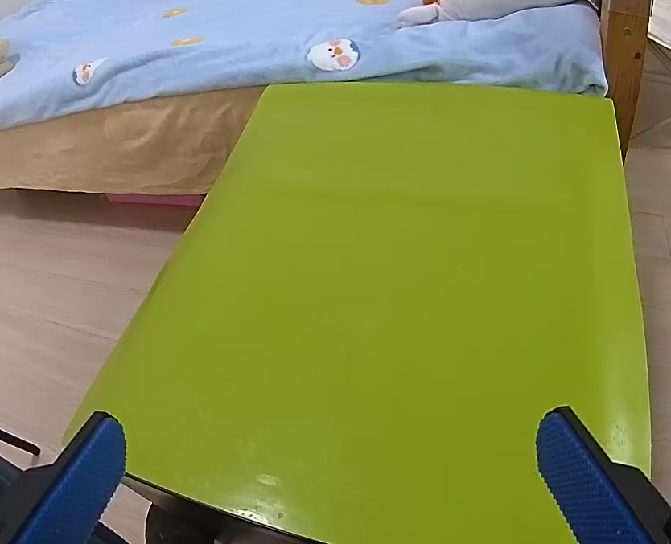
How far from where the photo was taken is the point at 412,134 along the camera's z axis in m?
0.57

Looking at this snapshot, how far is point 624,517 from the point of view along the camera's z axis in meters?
0.07

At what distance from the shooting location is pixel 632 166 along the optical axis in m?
1.03

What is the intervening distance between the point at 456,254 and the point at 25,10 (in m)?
1.83

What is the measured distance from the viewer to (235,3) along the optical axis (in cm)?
102.9

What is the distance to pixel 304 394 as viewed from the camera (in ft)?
1.20

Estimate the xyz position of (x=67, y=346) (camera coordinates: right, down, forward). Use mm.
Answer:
(-581, 162, 958)

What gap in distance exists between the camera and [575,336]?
1.178ft

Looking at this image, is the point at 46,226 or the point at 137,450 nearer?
the point at 137,450

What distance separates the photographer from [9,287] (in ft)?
3.72

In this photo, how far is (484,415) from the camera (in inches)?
12.99

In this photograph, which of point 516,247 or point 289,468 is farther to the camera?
point 516,247

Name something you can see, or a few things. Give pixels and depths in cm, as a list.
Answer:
- table (393, 304): 40.9 cm

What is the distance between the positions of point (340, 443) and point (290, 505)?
5.7 cm

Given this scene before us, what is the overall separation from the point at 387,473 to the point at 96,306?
2.998ft

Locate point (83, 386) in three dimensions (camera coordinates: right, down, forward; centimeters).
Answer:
(-50.3, 22.7, 88.0)

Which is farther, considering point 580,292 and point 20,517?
point 580,292

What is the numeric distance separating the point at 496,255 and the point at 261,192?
0.26m
